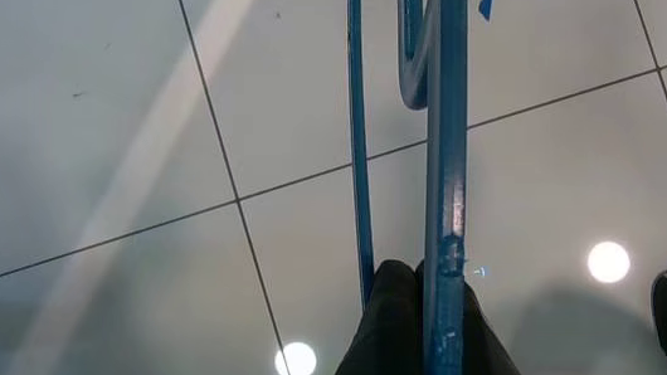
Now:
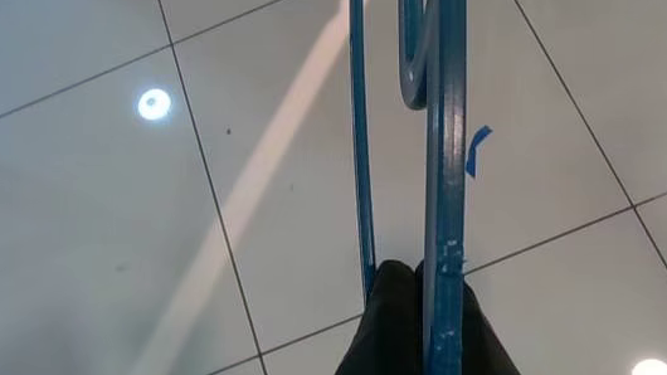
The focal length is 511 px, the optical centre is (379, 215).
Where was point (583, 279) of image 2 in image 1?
[591, 145]
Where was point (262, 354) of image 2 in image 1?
[240, 199]
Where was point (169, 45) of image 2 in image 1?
out of view
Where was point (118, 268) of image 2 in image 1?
[75, 95]
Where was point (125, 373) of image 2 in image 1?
[89, 210]
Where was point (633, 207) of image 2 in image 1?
[658, 69]
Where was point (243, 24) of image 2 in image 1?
out of view
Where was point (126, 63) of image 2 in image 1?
out of view
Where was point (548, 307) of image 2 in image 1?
[549, 171]
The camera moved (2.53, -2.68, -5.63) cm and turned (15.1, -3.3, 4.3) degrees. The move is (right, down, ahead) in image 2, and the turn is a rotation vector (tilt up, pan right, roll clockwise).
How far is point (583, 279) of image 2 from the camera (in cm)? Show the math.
Match in image 1: (591, 145)
Lens distortion: small
With the camera's turn undone = (591, 145) rotated by (-15.1, 3.3, -4.3) degrees = (624, 263)
Disparity in x = 624 − 583 = 41 px
Pixels from centre = 624 − 379 = 245 px
Depth = (focal length × move right − pixels from centre × move ahead) / disparity = (511 × 2.53 − 245 × (-5.63)) / 41 = (1292.83 − (-1379.35)) / 41 = 2672.18 / 41 = 65.2 cm
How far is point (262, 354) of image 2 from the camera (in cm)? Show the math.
Match in image 1: (240, 199)
Lens distortion: small
With the camera's turn undone = (240, 199) rotated by (-15.1, 3.3, -4.3) degrees = (272, 345)
Disparity in x = 272 − 262 = 10 px
Pixels from centre = 272 − 379 = -107 px
Depth = (focal length × move right − pixels from centre × move ahead) / disparity = (511 × 2.53 − (-107) × (-5.63)) / 10 = (1292.83 − 602.41) / 10 = 690.42 / 10 = 69.0 cm
